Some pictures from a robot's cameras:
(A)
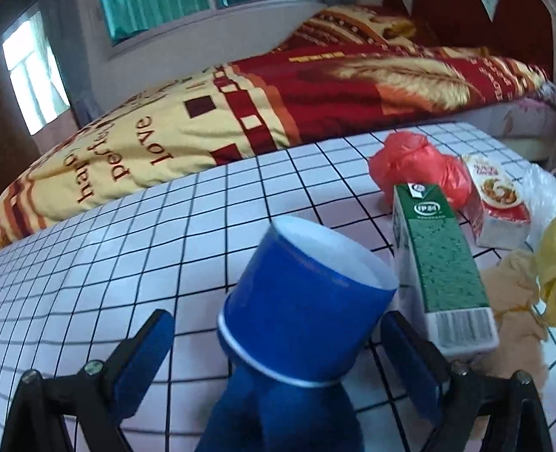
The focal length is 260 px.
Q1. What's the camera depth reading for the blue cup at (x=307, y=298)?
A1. The camera is 0.096 meters from the blue cup at (x=307, y=298).

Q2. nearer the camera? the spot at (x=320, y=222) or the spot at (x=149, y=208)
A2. The spot at (x=320, y=222) sits closer.

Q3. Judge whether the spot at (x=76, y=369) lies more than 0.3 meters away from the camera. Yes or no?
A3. no

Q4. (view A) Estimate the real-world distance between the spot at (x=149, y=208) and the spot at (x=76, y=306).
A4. Approximately 0.168 meters.

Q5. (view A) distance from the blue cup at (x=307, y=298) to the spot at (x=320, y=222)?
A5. Straight line: 0.153 meters.

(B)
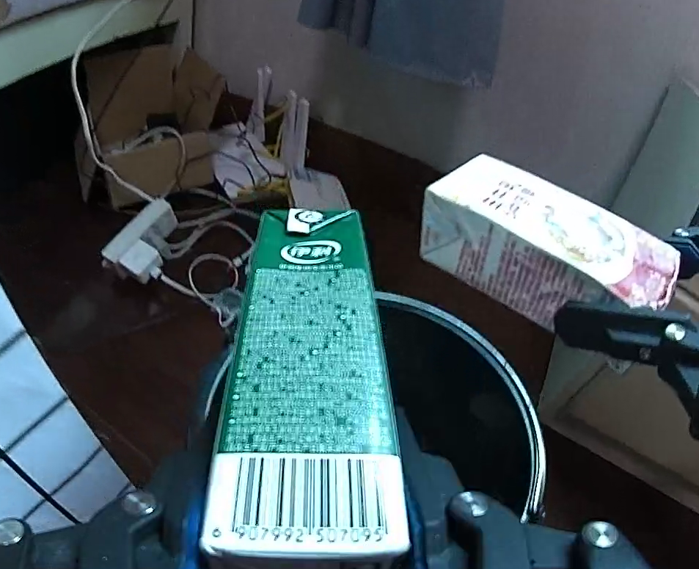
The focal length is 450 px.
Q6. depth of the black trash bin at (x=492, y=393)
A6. About 0.333 meters.

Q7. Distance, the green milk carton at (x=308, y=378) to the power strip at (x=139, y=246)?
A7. The distance is about 0.583 meters.

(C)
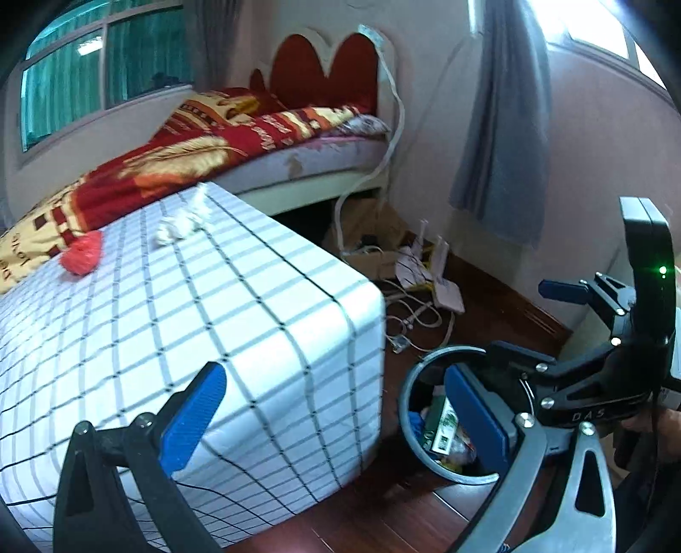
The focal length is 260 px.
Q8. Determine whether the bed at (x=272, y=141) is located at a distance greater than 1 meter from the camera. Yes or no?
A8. no

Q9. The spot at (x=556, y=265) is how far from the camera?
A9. About 0.604 meters from the camera.

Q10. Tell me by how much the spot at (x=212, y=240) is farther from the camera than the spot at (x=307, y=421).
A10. Looks like 0.065 meters.

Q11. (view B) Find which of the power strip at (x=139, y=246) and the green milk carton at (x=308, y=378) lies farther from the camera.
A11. the power strip

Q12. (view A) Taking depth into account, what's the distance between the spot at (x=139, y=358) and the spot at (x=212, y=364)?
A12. That's roughly 0.091 meters.

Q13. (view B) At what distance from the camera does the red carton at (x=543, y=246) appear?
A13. Around 0.157 meters.

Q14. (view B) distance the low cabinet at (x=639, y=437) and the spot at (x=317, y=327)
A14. Straight line: 0.588 meters.

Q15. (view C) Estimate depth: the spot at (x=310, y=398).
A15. It's roughly 0.210 meters from the lens.

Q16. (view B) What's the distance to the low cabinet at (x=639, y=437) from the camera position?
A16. 0.492 meters.

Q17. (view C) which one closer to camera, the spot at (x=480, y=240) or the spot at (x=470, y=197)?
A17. It's the spot at (x=470, y=197).

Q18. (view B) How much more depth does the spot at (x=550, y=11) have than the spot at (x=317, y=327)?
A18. The spot at (x=550, y=11) is farther by 0.444 meters.

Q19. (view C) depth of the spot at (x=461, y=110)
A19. Maybe 0.638 meters.

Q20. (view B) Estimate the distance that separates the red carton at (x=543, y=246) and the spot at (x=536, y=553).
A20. 0.117 meters

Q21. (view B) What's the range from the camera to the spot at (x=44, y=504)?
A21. Approximately 0.147 meters.

